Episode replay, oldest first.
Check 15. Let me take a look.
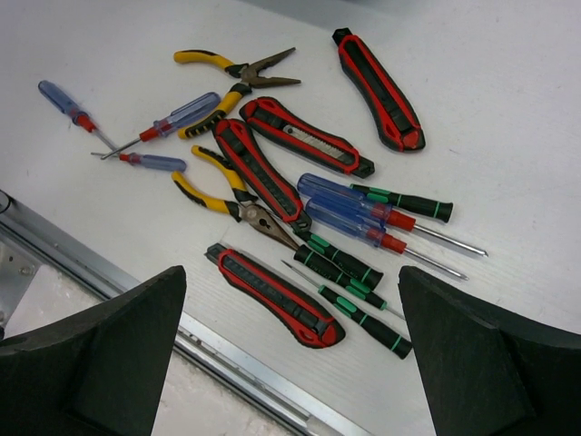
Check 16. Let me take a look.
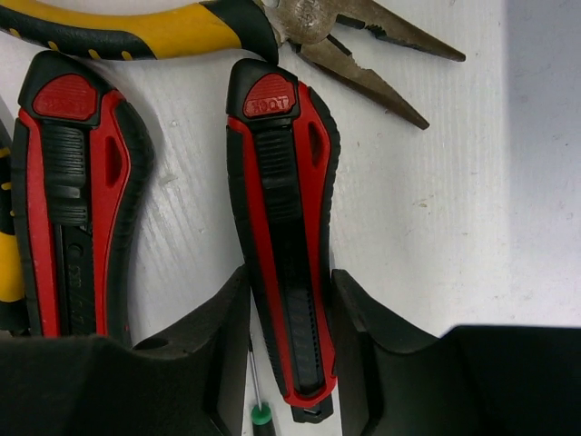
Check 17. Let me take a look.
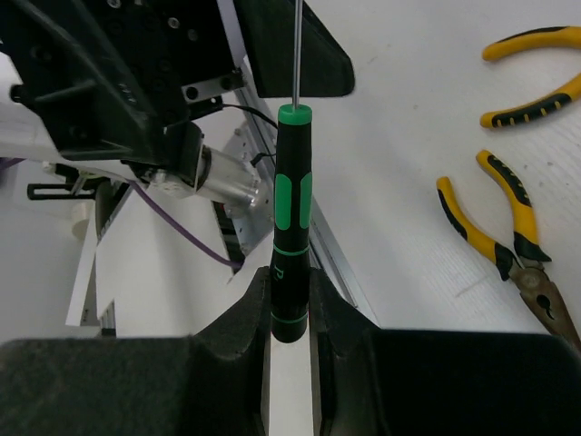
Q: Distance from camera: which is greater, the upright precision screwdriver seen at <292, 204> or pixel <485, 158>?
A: Pixel <485, 158>
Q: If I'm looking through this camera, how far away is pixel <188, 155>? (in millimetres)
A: Roughly 398 millimetres
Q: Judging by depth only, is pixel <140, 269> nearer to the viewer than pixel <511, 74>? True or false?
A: False
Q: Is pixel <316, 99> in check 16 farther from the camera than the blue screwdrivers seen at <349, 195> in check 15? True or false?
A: False
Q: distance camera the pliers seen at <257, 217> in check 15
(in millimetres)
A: Roughly 364 millimetres
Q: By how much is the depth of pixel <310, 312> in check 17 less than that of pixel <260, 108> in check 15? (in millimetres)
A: 277 millimetres
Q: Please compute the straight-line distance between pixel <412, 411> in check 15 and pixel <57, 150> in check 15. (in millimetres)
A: Roughly 498 millimetres
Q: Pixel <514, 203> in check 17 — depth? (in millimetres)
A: Roughly 258 millimetres
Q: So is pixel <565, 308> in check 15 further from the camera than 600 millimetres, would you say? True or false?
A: False
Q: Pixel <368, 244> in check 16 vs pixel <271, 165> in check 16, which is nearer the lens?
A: Pixel <271, 165> in check 16
